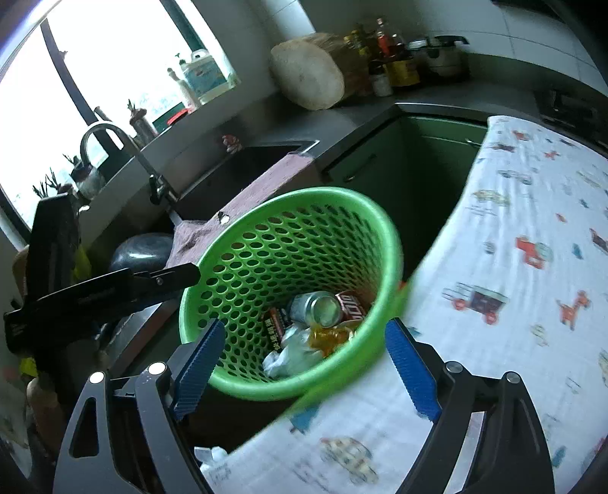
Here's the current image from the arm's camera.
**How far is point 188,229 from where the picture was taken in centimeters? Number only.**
47.4

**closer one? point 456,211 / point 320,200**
point 456,211

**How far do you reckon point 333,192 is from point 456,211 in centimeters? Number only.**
15.4

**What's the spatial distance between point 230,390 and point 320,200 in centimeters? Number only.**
25.4

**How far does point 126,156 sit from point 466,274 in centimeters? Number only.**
101.0

